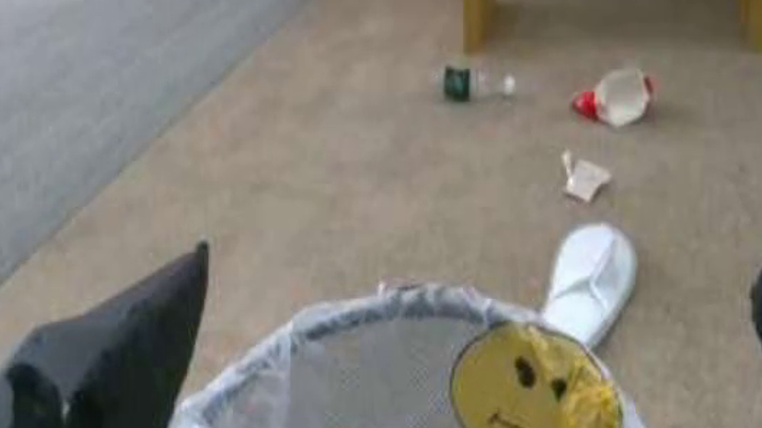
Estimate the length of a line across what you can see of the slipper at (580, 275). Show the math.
Actual size ≈ 10.5 cm
Endpoints: (555, 260), (625, 302)
Size in the image = √((625 − 555)² + (302 − 260)²) = 82 px
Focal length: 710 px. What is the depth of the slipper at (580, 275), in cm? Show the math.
Distance from the camera = focal length × actual size ÷ size in the image = 710 × 10.5 ÷ 82 = 90.9 cm
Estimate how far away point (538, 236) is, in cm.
103.2
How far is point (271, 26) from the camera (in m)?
1.950
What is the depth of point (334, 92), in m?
1.525
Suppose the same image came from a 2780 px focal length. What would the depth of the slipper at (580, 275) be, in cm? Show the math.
Distance from the camera = focal length × actual size ÷ size in the image = 2780 × 10.5 ÷ 82 = 356.0 cm
